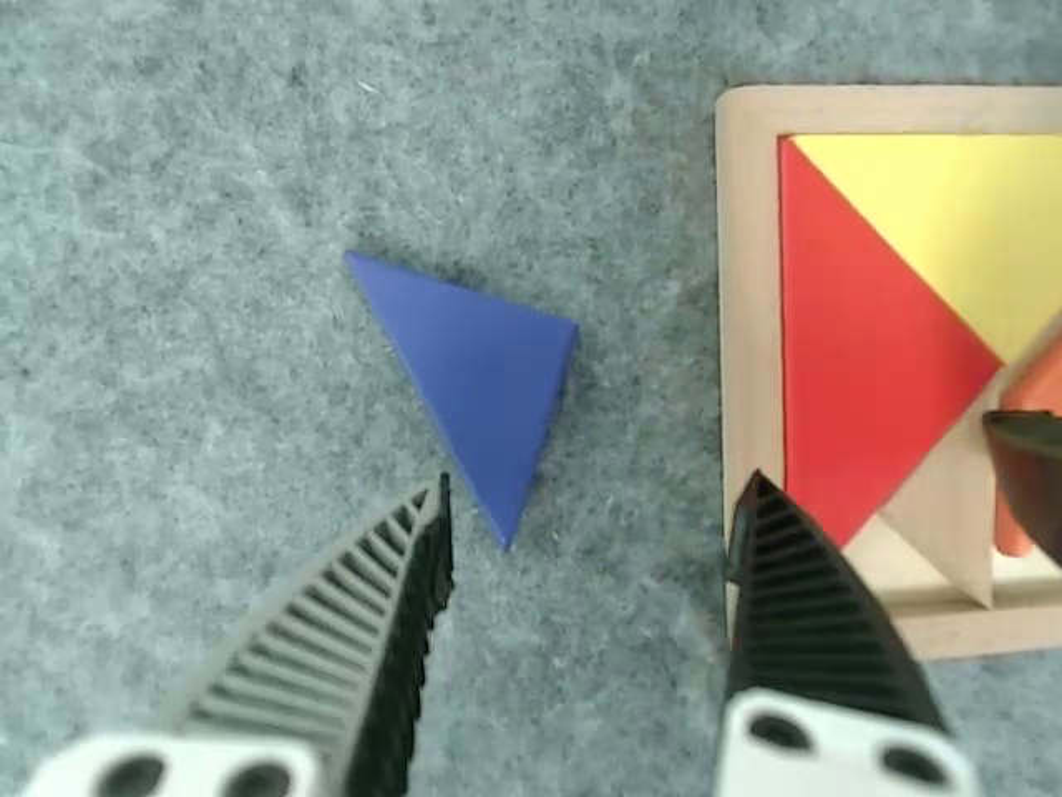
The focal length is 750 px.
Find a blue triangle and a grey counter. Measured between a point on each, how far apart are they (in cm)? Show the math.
Blue triangle: at (472, 376), depth ≈ 14.7 cm
Grey counter: at (198, 168), depth ≈ 15.0 cm
Offset across the image ≈ 6.9 cm
Depth offset = 15.0 − 14.7 = 0.3 cm
Total distance = √(offset across the image² + depth offset²) = √(6.9² + 0.3²) = 6.9 cm
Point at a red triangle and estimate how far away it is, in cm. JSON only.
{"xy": [863, 347], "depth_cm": 15.7}
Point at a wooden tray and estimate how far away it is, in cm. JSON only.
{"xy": [749, 299], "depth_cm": 15.7}
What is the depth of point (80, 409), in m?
0.15
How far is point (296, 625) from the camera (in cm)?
9.2
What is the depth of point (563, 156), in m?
0.16
